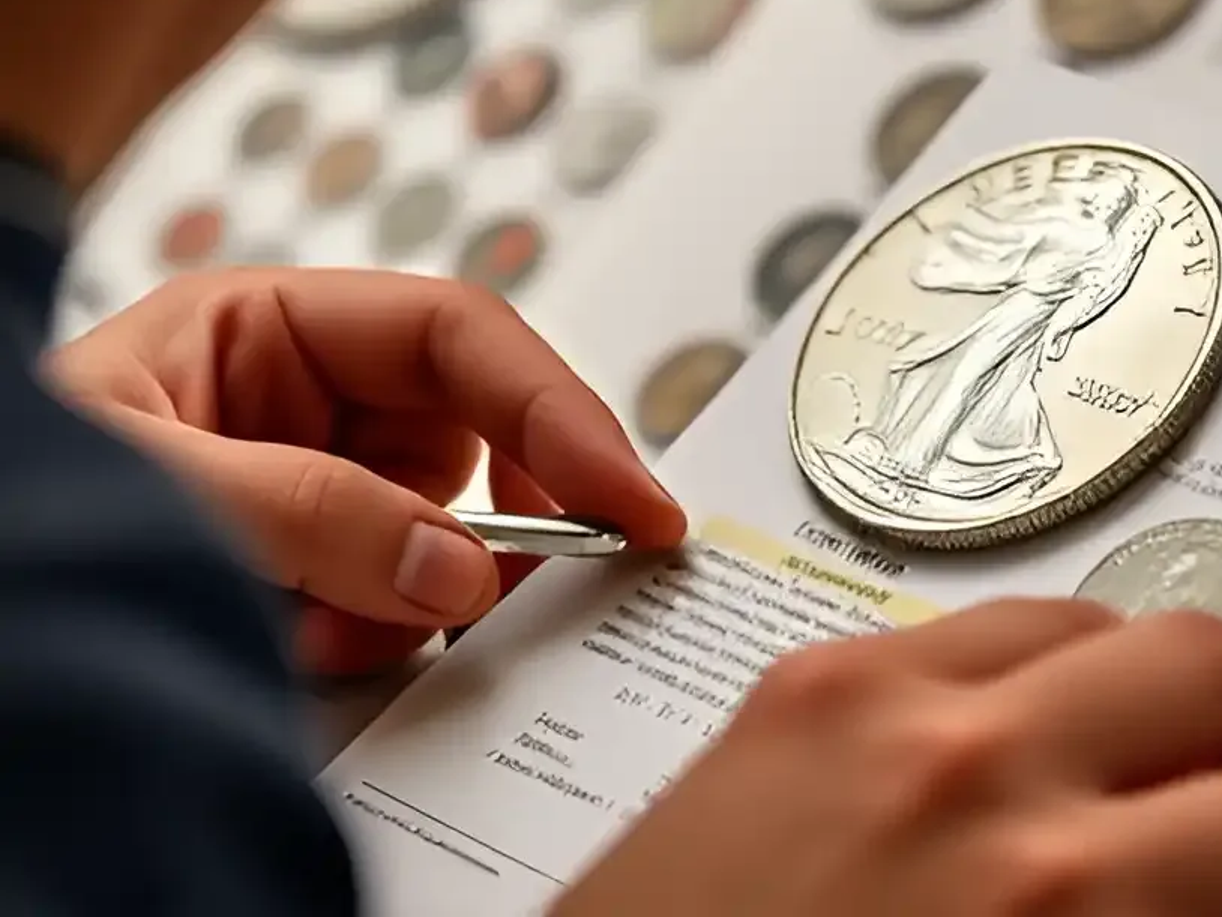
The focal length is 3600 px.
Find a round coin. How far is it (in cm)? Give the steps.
Pixel: (1018, 347)
Opposite edges: (815, 488), (1215, 204)
Span in pixels = sqrt((1215 - 815)^2 + (488 - 204)^2) = 491 px
Real span: about 8.7 cm
Distance from the camera = focal length * real span / span in pixels = 3600 * 8.7 / 491 = 63.8 cm
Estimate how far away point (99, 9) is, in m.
0.476
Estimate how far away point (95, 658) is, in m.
0.462
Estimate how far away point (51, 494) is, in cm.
46.3
